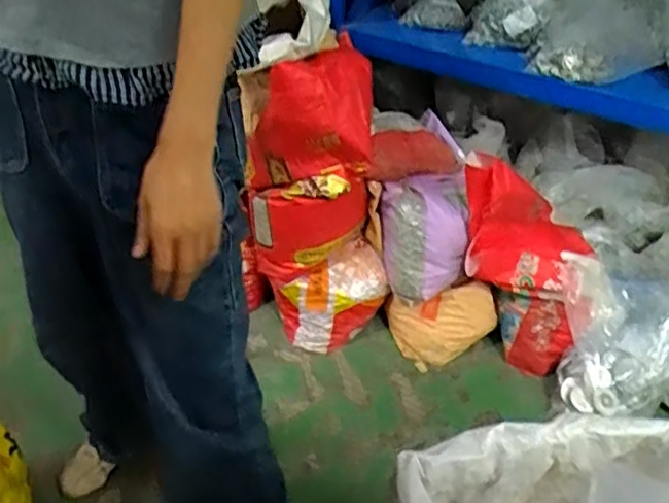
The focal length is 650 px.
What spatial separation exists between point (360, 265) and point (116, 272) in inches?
32.92

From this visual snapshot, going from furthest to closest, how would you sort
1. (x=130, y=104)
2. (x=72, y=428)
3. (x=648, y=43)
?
(x=648, y=43) > (x=72, y=428) > (x=130, y=104)

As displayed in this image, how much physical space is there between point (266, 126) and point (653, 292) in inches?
36.85

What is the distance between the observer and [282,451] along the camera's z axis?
1276 mm

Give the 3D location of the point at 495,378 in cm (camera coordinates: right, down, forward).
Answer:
(37.2, 29.4, 150.7)

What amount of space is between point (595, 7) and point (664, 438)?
102.1 centimetres

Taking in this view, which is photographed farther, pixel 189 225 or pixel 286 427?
pixel 286 427

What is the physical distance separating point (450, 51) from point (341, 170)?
49.2 centimetres

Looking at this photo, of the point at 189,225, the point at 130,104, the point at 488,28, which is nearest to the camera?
the point at 189,225

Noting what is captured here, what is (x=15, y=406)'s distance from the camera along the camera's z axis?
4.081ft

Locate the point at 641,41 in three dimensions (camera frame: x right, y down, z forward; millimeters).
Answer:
(652, -444, 1383)

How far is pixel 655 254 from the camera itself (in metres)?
1.564

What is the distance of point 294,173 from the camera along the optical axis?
4.541ft

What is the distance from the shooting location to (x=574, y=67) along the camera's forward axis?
1412mm

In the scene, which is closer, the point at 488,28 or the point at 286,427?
the point at 286,427

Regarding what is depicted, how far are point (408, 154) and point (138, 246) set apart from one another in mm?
998

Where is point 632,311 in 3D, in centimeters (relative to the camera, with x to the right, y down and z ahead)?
(65.0, 13.1, 142.3)

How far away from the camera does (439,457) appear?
26.49 inches

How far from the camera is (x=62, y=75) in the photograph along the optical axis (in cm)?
62.1

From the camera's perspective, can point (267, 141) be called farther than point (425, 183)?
No

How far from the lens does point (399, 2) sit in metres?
1.625

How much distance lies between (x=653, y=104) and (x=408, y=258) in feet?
2.108

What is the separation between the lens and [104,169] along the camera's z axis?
71.4 centimetres
